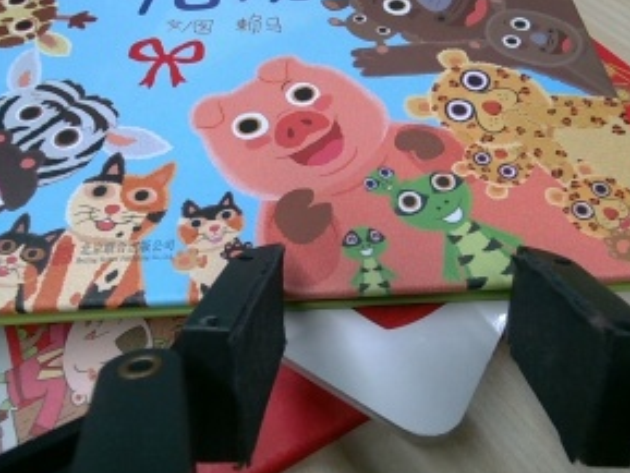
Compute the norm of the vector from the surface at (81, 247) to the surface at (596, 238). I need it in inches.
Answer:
Straight line: 4.2in.
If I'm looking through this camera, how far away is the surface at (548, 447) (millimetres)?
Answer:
Somewhere near 111mm.
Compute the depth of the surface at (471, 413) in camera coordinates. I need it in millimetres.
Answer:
117mm, roughly.
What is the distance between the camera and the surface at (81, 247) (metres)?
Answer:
Maybe 0.099m.
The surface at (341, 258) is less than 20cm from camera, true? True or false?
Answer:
True
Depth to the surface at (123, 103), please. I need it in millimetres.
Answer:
Depth: 121mm.
